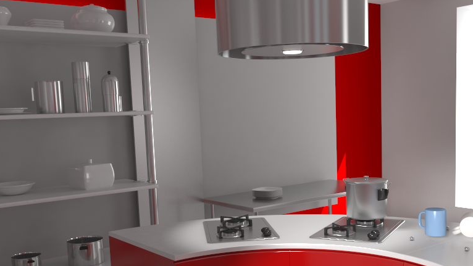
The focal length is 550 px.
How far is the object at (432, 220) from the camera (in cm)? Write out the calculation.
Opposite edges: (432, 207), (432, 236)
Actual span ≈ 11.3 cm
Span in the image = 236 - 207 = 29 px
Depth = focal length * actual span / span in the image = 550 * 11.3 / 29 = 214.3 cm
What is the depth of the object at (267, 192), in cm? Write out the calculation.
Opposite edges: (252, 192), (282, 192)
Actual span ≈ 25.2 cm
Span in the image = 282 - 252 = 30 px
Depth = focal length * actual span / span in the image = 550 * 25.2 / 30 = 462.0 cm
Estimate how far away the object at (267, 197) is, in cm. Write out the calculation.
Opposite edges: (253, 196), (282, 196)
Actual span ≈ 23.7 cm
Span in the image = 282 - 253 = 29 px
Depth = focal length * actual span / span in the image = 550 * 23.7 / 29 = 449.5 cm
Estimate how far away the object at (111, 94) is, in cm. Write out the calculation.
Opposite edges: (109, 70), (112, 112)
Actual span ≈ 27.8 cm
Span in the image = sqrt((112 - 109)^2 + (112 - 70)^2) = 42 px
Depth = focal length * actual span / span in the image = 550 * 27.8 / 42 = 364.0 cm
